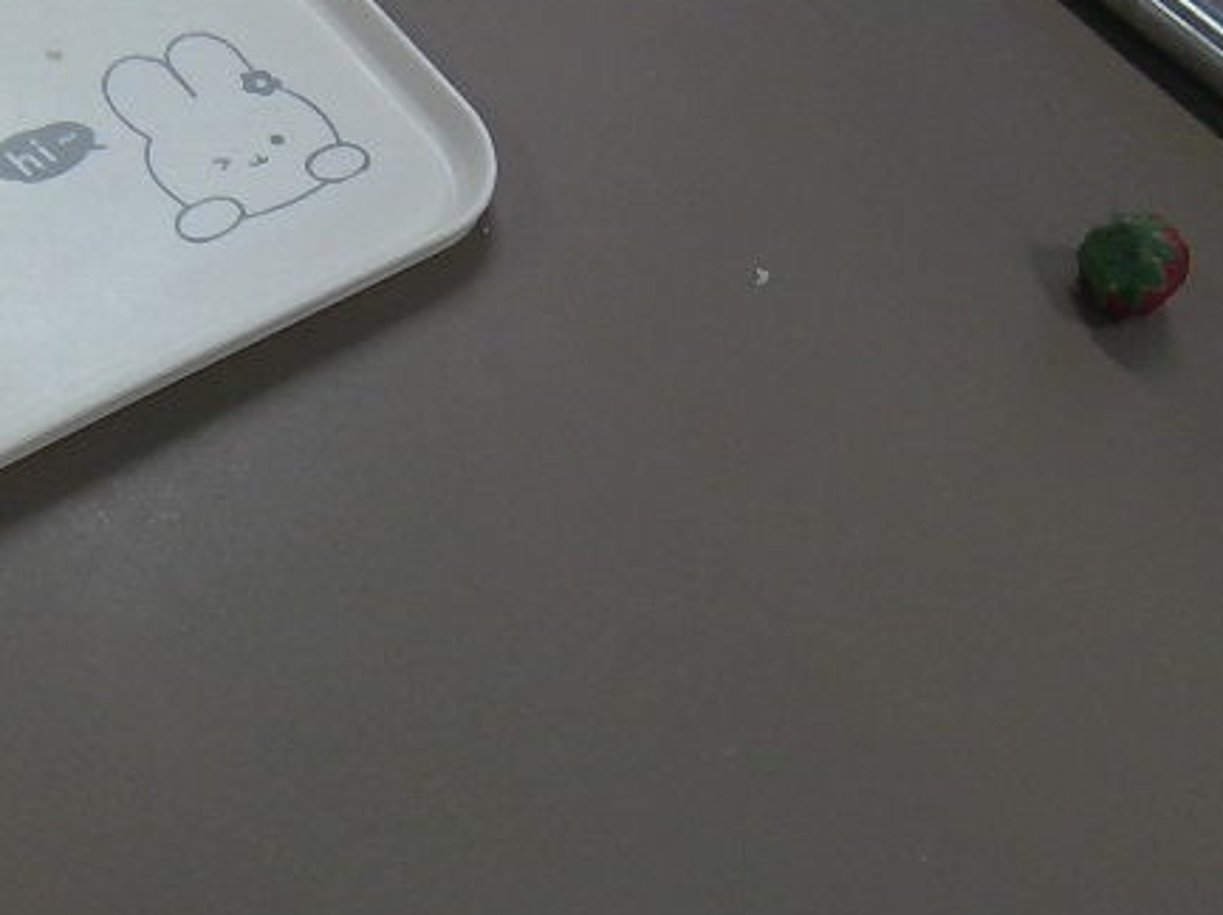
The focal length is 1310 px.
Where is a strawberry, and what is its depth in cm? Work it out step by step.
Position in the image: (1134, 261)
Endpoints: (1099, 230), (1167, 298)
Apparent size = sqrt((1167 - 1099)^2 + (298 - 230)^2) = 96 px
Actual size ≈ 2.9 cm
Distance = focal length * actual size / apparent size = 1310 * 2.9 / 96 = 39.6 cm
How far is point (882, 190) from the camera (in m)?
0.416
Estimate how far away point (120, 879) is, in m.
0.262
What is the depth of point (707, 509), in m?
0.341
